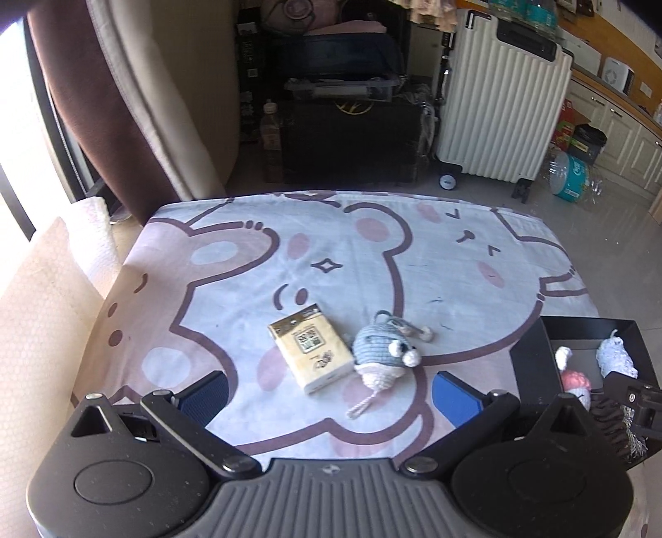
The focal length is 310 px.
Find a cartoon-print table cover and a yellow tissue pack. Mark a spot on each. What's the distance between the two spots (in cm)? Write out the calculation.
Cartoon-print table cover: pixel (248, 265), depth ≈ 37.8 cm
Yellow tissue pack: pixel (311, 349), depth ≈ 27.8 cm
Offset across the image ≈ 12.4 cm
Depth offset = 37.8 − 27.8 = 10.0 cm
Straight-line distance = √(offset across the image² + depth offset²) = √(12.4² + 10.0²) = 15.9 cm
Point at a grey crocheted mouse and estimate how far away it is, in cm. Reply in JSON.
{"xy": [382, 351], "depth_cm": 25.9}
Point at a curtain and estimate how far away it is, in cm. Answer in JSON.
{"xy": [124, 103], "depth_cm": 26.0}
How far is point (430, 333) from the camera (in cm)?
30.9
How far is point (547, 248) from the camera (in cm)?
42.1
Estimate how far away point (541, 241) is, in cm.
43.1
